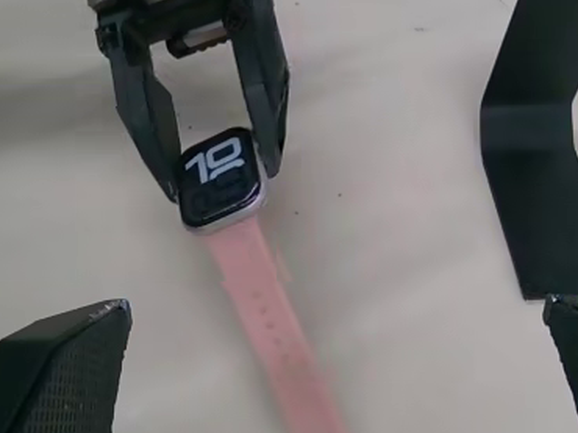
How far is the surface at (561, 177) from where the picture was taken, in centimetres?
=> 31.8 centimetres.
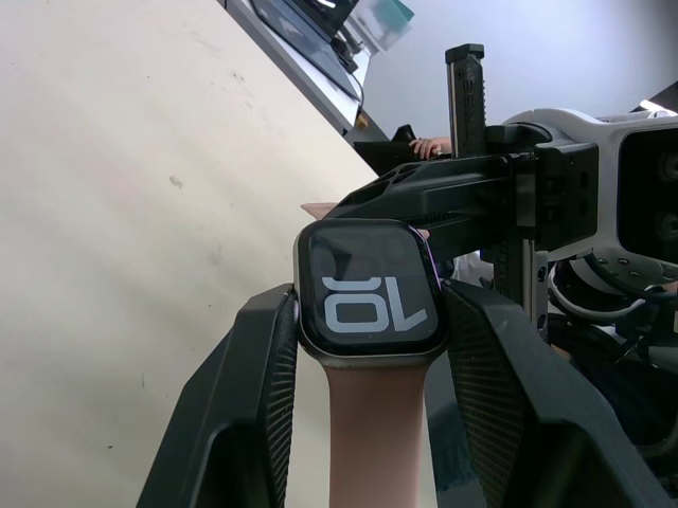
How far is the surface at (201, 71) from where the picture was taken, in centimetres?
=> 38.4 centimetres.
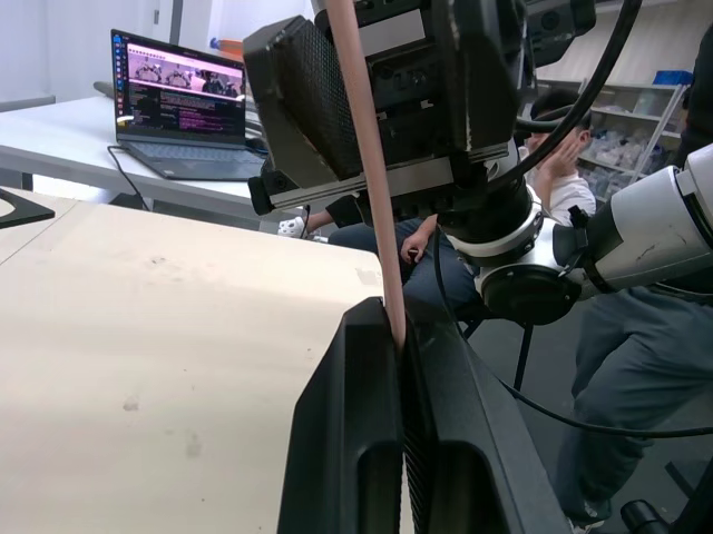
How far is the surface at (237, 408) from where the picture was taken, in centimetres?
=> 32.0 centimetres.
